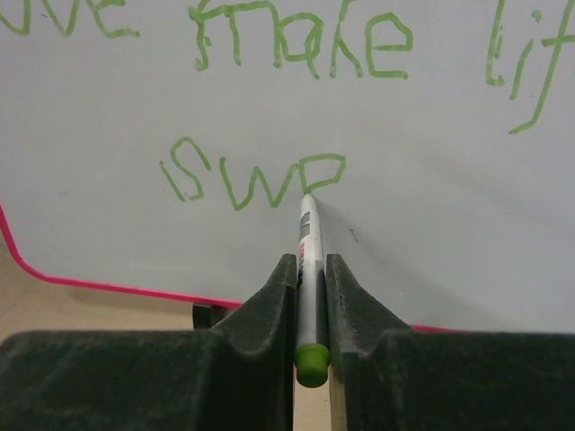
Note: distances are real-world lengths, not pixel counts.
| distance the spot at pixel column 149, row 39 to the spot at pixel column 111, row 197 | 9.6 cm |
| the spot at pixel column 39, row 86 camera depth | 21.8 cm |
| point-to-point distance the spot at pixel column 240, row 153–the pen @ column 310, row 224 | 6.6 cm |
